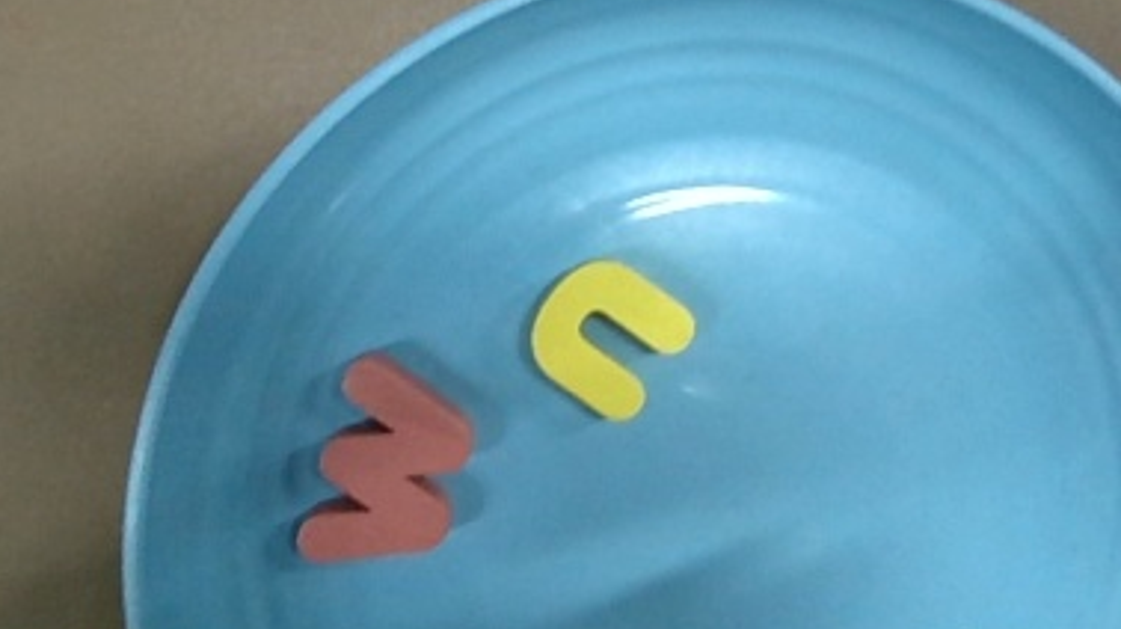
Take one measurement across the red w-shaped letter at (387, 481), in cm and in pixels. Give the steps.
Physical size: about 3.1 cm
Opposite edges: (365, 557), (417, 380)
Apparent size = sqrt((417 - 365)^2 + (557 - 380)^2) = 184 px
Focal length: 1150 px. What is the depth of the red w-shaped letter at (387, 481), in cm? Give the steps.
Distance from the camera = focal length * physical size / apparent size = 1150 * 3.1 / 184 = 19.4 cm
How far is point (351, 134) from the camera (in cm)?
17.5
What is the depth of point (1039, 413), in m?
0.213
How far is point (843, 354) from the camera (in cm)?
20.8
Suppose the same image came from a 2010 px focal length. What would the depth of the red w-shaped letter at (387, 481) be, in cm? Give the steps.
Distance from the camera = focal length * physical size / apparent size = 2010 * 3.1 / 184 = 33.9 cm
